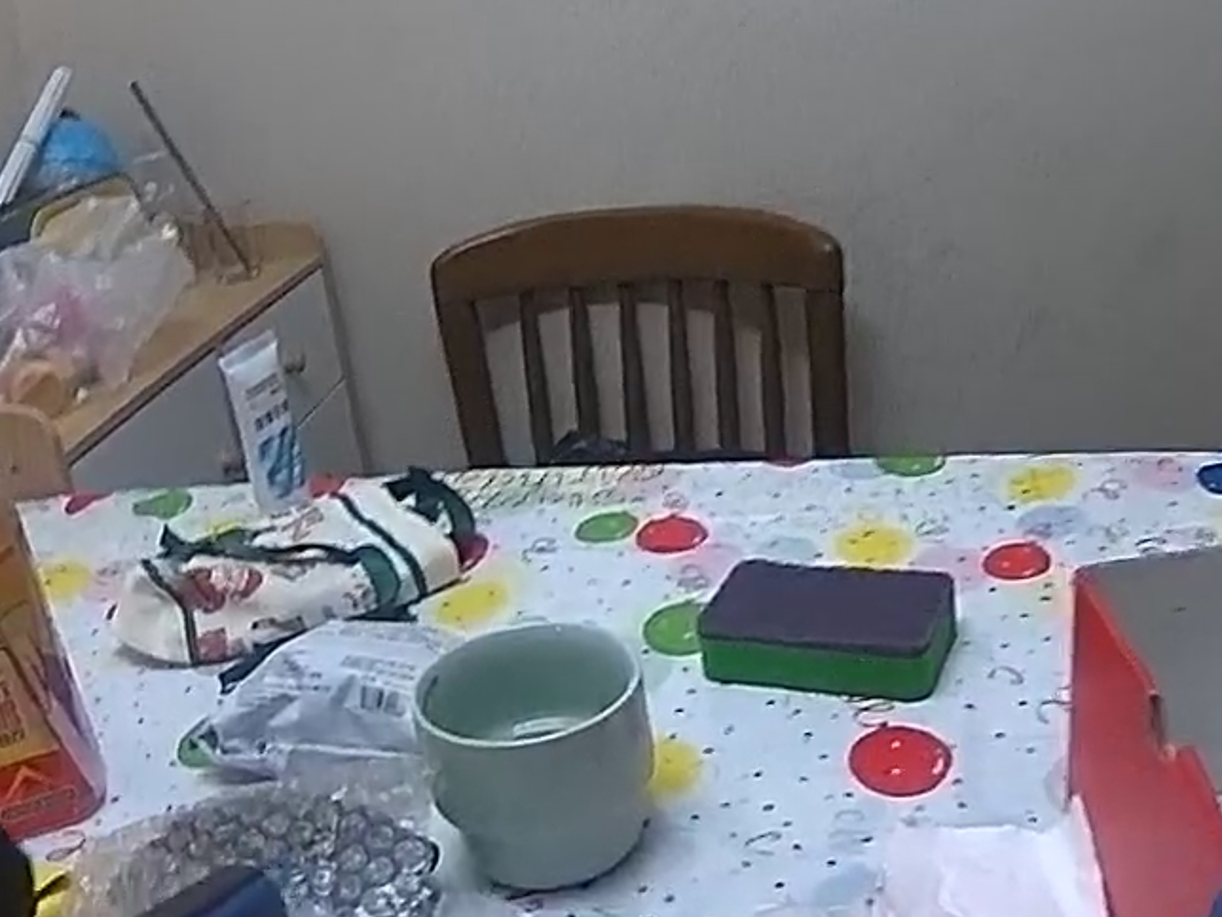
(1) Horizontal position check: is the printed pouch near (302,572) right or left of the green cup near (534,752) in the image?
Solution: left
(2) In the photo, is the green sponge near (828,623) further right or further left than the printed pouch near (302,572)?
Solution: right
(3) Quick one: in the image, is the printed pouch near (302,572) down or up from the green cup near (534,752)?
Solution: up
(4) I'm curious, is the green cup near (534,752) narrower than 5 centimeters? (yes/no)
Solution: no
(5) Seen from the camera, does the green cup near (534,752) appear farther or closer than the printed pouch near (302,572)?
Solution: closer
